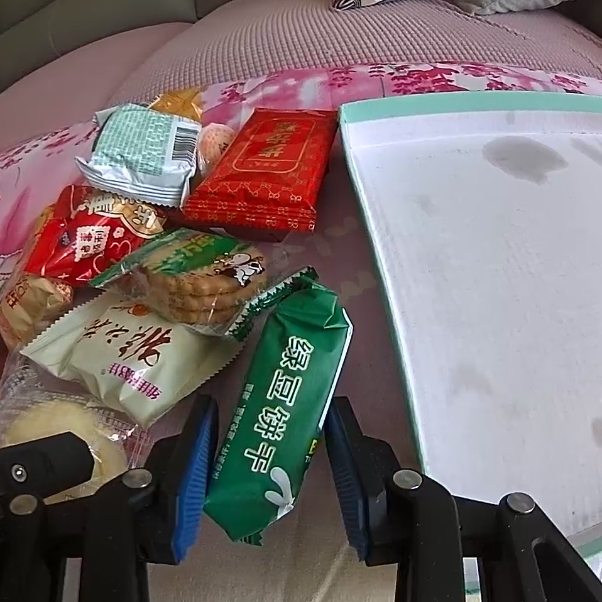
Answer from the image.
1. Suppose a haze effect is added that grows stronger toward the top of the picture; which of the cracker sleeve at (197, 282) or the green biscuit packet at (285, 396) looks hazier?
the cracker sleeve
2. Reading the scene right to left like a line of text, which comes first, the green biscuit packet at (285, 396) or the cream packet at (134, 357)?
the green biscuit packet
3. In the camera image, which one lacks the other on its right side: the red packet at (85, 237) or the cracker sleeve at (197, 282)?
the cracker sleeve
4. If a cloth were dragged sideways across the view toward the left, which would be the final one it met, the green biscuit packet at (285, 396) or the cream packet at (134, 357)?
the cream packet
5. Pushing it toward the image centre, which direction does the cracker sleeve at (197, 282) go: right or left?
right
